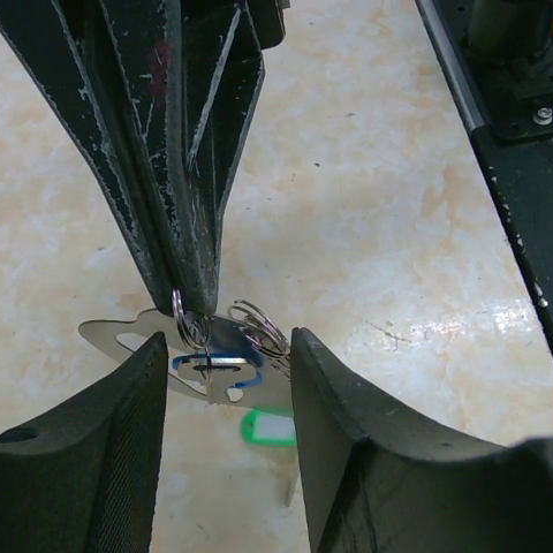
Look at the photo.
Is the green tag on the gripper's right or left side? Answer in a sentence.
To bring the tool in line with the green tag, nudge it right.
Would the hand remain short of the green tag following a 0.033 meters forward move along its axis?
yes
